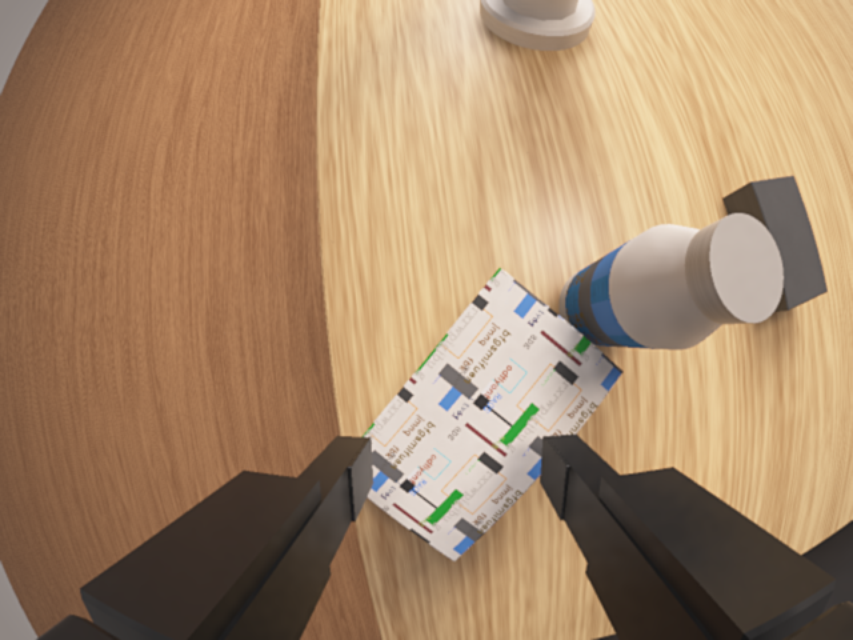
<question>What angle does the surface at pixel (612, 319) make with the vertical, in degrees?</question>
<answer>0</answer>
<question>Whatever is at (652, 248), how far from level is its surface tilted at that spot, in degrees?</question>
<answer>70</answer>
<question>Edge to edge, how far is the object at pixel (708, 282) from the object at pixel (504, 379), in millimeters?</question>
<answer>5</answer>
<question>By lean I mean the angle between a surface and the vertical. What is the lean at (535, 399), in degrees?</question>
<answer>90</answer>
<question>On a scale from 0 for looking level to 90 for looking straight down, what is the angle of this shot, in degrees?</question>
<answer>84</answer>
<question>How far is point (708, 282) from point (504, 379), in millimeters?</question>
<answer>103</answer>
